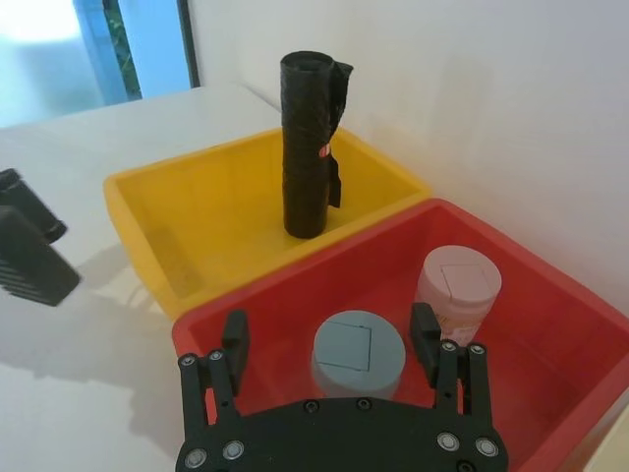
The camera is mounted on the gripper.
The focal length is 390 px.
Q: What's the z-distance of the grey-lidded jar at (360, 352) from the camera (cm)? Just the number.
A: 20.1
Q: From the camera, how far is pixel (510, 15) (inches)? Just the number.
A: 11.0
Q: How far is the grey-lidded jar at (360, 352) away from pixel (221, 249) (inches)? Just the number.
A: 8.0
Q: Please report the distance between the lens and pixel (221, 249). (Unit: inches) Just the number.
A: 14.4
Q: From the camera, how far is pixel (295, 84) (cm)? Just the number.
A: 27.7
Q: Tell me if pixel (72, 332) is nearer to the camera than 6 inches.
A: no
